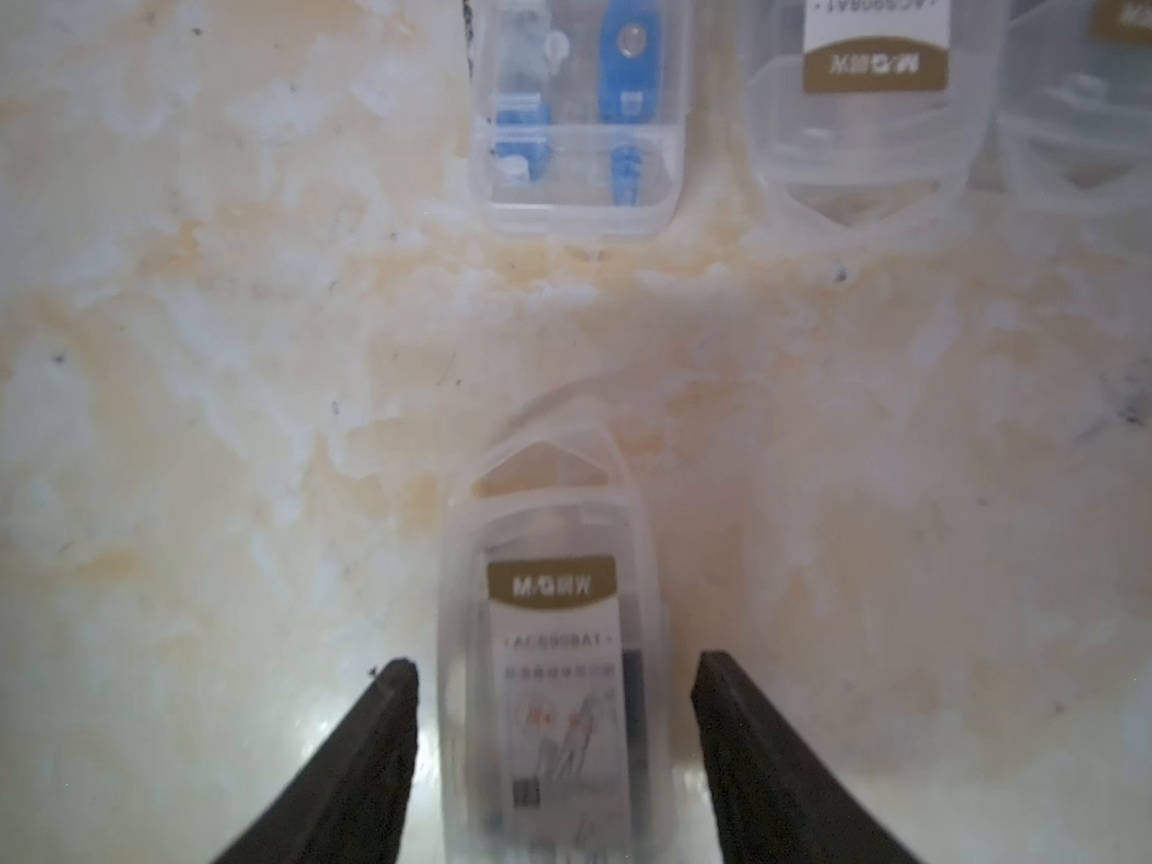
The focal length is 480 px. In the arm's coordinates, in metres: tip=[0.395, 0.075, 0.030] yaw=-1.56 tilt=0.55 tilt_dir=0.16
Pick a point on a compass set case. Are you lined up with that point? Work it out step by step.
Compass set case: at (553, 592)
Going straight down, the gripper lands at: (553, 702)
Offset right in the image ≈ 0.000 m
Offset up in the image ≈ 0.022 m
Image right, in the arm's axes = (cos(yaw), sin(yaw)) = (cos(-1.56), sin(-1.56)) = (0.011, -1.000)
Image up, in the arm's axes = (-sin(yaw), cos(yaw)) = (1.000, 0.011)
Move = offset right × image right + offset up × image up = 0.000 × (0.011, -1.000) + 0.022 × (1.000, 0.011) = (0.022, 0.000) m
Target = tip + move = (0.395, 0.075) + (0.022, 0.000) = (0.417, 0.075) m
Distance to move = √(0.022² + 0.000²) = 0.022 m
Lined up (within 0.02 m)? 0.022 ≥ 0.02, so no
